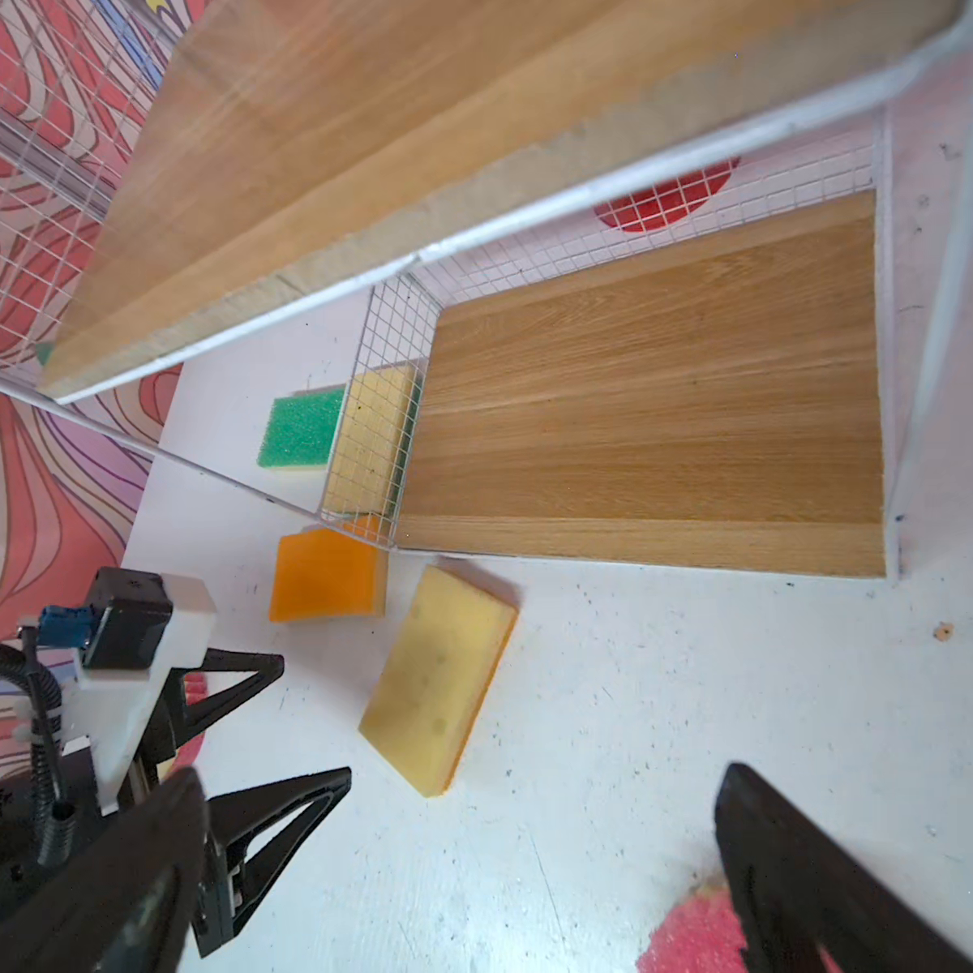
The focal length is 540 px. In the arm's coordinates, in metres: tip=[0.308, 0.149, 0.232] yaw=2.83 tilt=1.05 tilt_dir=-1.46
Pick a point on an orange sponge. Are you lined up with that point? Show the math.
Orange sponge: pixel (329, 579)
Where the gripper would land if lowered straight down: (716, 769)
Offset right in the image ≈ -0.258 m
Offset up in the image ≈ 0.128 m
Image right, in the arm's axes = (cos(yaw), sin(yaw)) = (cos(2.83), sin(2.83)) = (-0.952, 0.307)
Image up, in the arm's axes = (-sin(yaw), cos(yaw)) = (-0.307, -0.952)
Move = offset right × image right + offset up × image up = -0.258 × (-0.952, 0.307) + 0.128 × (-0.307, -0.952) = (0.206, -0.201) m
Goal = tip + move = (0.308, 0.149) + (0.206, -0.201) = (0.514, -0.052) m
Length of the move = √(0.206² + (-0.201)²) = 0.288 m
Lined up (within 0.02 m)? 0.288 ≥ 0.02, so no
